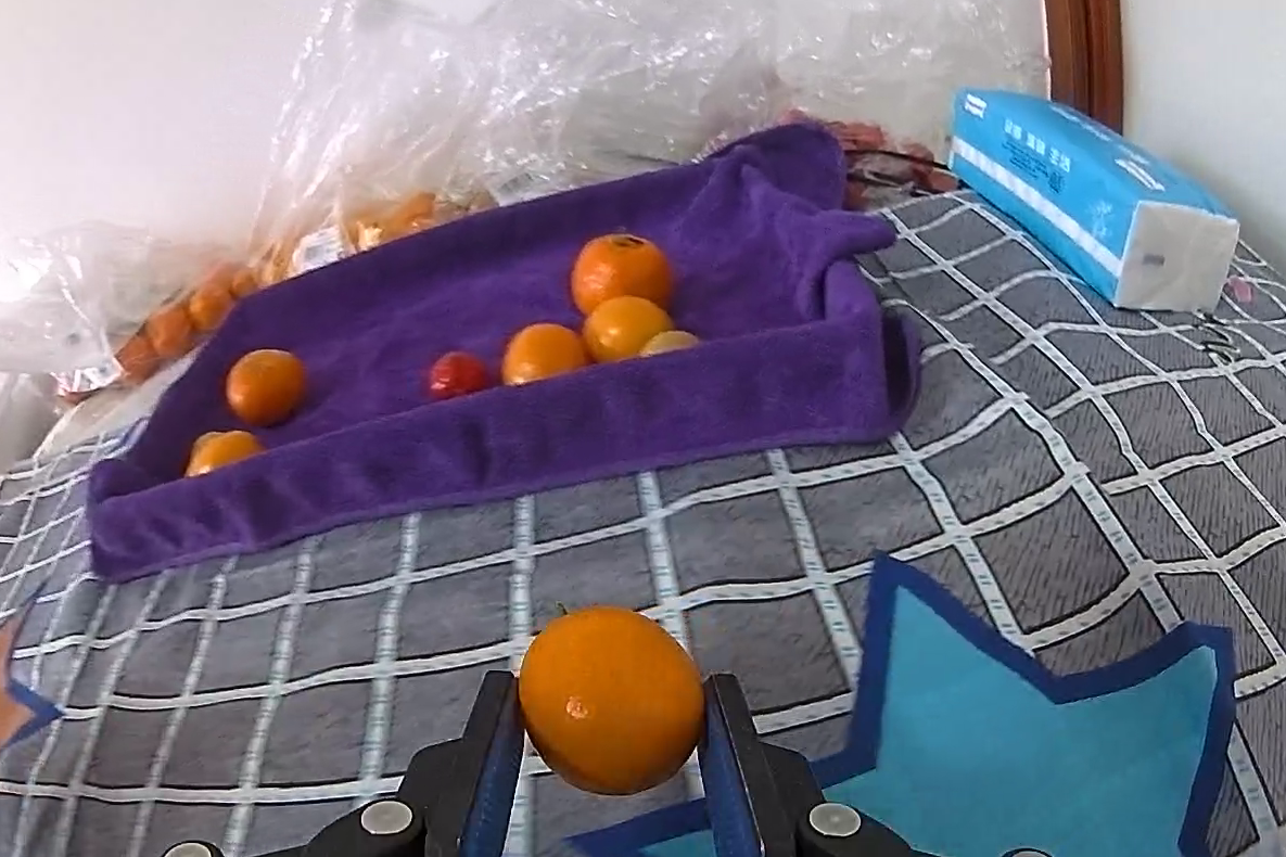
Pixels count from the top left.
For someone opposite the camera, to bring the smooth orange at (612, 699) closer to the turquoise star, should I say move it to your right or left?
Answer:
Left.
To centre the turquoise star in view, should the wrist camera pan left or right?
Answer:
Right.
